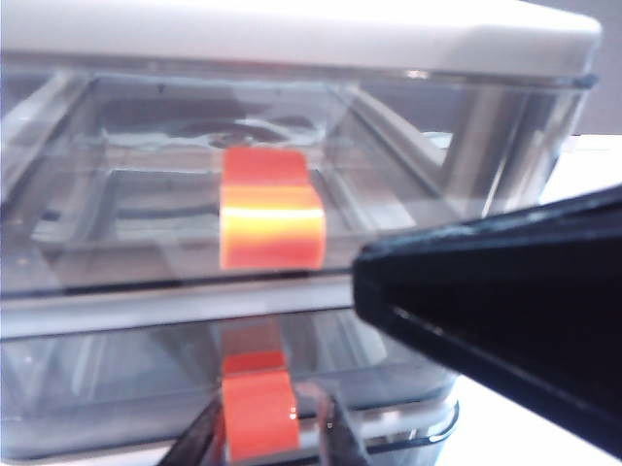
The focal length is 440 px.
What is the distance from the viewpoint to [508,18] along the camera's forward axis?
7.5cm

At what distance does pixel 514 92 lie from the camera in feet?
0.266

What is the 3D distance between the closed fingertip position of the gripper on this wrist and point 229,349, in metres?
0.017

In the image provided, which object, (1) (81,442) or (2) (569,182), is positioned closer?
(1) (81,442)

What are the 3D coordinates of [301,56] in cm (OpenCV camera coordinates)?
(-0.3, -2.8, 7.0)

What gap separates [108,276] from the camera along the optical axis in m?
0.081

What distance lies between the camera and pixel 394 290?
0.064 metres

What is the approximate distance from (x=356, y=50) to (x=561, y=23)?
38 millimetres

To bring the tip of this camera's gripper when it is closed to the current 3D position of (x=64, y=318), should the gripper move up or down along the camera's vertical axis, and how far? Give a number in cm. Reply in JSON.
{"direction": "up", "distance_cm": 2.2}

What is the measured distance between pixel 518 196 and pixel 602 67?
1.480 feet

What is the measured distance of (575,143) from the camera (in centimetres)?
52.4

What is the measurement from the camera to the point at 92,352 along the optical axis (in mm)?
92

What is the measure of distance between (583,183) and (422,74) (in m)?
0.433

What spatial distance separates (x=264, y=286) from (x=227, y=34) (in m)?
0.046

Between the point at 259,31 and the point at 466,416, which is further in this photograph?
the point at 466,416

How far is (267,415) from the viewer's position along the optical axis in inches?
3.53

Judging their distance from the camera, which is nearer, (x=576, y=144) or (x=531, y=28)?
(x=531, y=28)

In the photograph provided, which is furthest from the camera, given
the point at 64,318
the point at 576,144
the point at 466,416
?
the point at 576,144

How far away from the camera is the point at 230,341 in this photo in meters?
0.096

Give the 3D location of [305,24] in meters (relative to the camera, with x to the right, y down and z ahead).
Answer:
(-0.002, -0.032, 0.068)

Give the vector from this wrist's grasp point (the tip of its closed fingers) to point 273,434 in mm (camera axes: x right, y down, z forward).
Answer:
(0, 2, -6)

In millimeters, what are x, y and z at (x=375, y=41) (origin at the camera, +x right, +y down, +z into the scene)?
(9, -31, 72)

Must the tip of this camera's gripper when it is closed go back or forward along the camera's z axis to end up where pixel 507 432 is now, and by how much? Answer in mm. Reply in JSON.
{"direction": "forward", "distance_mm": 91}

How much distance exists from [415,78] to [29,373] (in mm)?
97

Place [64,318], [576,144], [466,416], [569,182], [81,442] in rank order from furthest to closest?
[576,144] > [569,182] > [466,416] > [81,442] > [64,318]

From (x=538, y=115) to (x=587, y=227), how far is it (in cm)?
4.2

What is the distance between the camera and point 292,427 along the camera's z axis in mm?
90
